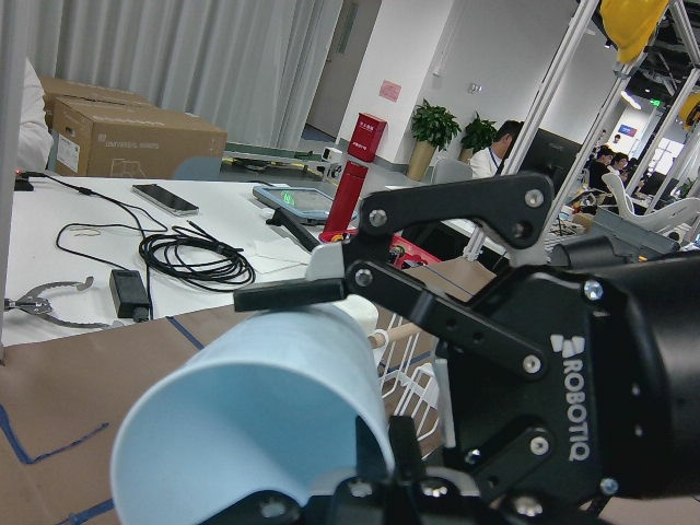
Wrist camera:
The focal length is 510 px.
Distance of the spot at (x=412, y=286) from the lens, in cm? A rough figure will do.
Answer:
Roughly 16cm
Estimate depth: the spot at (x=129, y=50). In cm, please. A rough figure will do.
Answer:
Roughly 341cm
Is the spot at (x=544, y=305) farther from the camera than the spot at (x=196, y=187), or is it the other way around?
Answer:
The spot at (x=196, y=187)
